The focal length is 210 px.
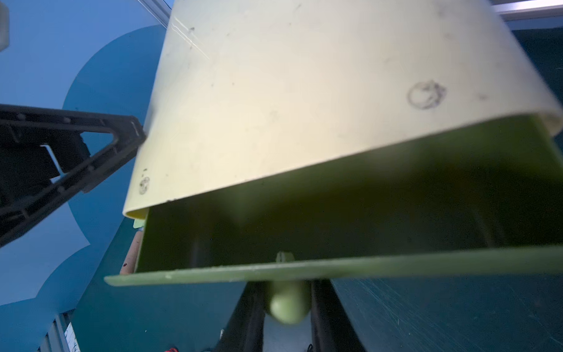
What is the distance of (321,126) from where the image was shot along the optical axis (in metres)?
0.081

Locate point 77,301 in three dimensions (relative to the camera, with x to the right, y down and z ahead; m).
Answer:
(-0.519, 0.297, 0.533)

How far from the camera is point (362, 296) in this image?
9.65 inches

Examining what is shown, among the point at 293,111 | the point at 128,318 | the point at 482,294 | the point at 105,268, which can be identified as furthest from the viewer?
the point at 105,268

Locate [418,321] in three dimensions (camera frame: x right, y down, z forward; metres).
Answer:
(0.138, 0.137, 0.217)

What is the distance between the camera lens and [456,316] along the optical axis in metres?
0.206

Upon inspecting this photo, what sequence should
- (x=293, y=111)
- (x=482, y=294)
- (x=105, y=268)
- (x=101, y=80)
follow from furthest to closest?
(x=105, y=268), (x=101, y=80), (x=482, y=294), (x=293, y=111)

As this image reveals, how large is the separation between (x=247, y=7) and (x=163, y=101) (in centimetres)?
8.2

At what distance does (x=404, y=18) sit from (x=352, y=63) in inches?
0.94

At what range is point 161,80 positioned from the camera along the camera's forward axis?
0.525 feet

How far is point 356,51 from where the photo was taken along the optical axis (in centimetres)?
8.5

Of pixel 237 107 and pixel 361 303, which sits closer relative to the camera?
pixel 237 107

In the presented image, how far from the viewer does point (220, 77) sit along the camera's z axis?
0.125m

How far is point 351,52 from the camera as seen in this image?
0.284 ft

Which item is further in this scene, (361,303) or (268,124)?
(361,303)

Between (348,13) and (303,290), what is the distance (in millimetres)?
113

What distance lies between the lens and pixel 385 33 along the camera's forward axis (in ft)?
0.268

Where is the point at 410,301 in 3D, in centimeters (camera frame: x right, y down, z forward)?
(13.5, 12.3, 22.5)

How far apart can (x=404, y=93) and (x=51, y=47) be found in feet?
1.956

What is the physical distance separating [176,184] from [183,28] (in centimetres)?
14.1

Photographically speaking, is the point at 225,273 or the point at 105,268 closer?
the point at 225,273

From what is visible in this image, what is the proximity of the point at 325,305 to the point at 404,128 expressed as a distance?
2.39 inches

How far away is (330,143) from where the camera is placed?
3.03 inches
